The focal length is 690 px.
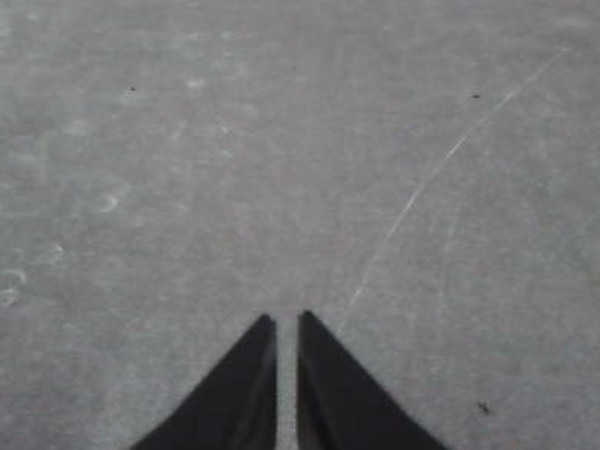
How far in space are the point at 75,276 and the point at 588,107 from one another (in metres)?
0.34

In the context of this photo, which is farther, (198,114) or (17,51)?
(17,51)

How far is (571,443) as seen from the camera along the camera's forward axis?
25.1 centimetres

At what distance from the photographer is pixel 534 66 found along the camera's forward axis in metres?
0.50

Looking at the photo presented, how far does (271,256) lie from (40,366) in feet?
0.36

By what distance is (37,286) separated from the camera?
297 millimetres

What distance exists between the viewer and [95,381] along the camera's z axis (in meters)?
0.26

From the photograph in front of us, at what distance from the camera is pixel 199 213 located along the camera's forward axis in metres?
0.34

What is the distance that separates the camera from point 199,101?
43.3 centimetres

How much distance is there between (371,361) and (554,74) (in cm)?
31.0

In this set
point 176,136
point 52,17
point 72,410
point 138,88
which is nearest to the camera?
point 72,410

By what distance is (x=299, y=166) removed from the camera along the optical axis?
0.38 m

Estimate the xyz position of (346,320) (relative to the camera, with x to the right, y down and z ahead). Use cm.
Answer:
(1.9, 3.9, 29.0)

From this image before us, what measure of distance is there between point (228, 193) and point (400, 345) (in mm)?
125

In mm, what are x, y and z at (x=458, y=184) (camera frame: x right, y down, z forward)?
(85, -22, 374)

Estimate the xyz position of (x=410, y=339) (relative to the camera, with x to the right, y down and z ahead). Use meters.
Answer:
(0.045, 0.046, 0.284)

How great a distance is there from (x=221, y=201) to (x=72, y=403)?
13.1cm

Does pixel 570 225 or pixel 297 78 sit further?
pixel 297 78

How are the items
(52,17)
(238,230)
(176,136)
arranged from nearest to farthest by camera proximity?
(238,230)
(176,136)
(52,17)

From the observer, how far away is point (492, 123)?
0.43 m

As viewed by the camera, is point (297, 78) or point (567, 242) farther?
point (297, 78)

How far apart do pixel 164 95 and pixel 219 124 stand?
53mm

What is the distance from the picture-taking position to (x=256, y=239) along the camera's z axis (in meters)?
0.33
